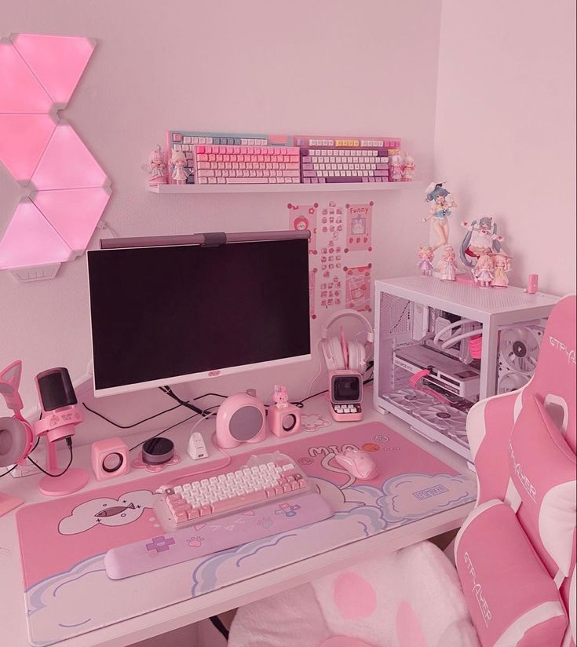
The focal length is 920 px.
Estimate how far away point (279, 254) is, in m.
2.227
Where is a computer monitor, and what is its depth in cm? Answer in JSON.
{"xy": [195, 311], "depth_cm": 214.7}
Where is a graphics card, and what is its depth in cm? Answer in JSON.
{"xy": [440, 370], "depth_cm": 224.9}
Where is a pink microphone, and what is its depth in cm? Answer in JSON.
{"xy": [59, 429], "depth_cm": 205.1}
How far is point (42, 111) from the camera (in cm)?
208.2
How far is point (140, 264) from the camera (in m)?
2.073
